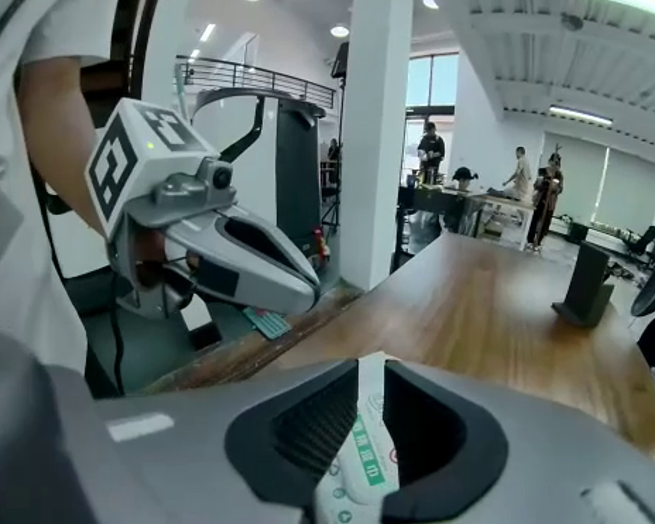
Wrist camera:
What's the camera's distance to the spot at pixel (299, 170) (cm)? 113.8 cm
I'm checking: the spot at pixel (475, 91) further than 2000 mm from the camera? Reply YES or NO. YES
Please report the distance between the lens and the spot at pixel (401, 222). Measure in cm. 154.5 cm
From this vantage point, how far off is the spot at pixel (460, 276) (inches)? 17.9 in
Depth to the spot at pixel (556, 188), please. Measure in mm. 2108 mm
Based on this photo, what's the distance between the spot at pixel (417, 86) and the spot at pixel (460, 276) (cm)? 695.0 cm
